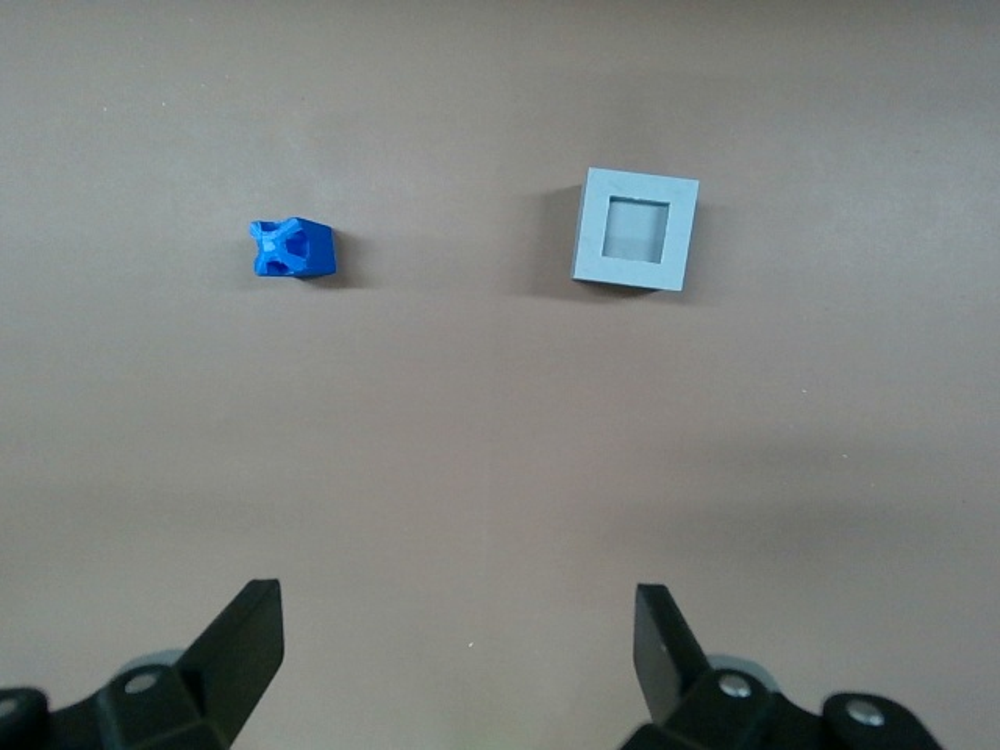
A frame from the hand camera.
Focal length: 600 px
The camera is 59.2 centimeters above the table.
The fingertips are 44.7 centimeters off the table.
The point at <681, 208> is 8.0 centimeters above the table.
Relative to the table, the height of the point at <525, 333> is 0.0 centimeters.
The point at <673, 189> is 8.0 centimeters above the table.
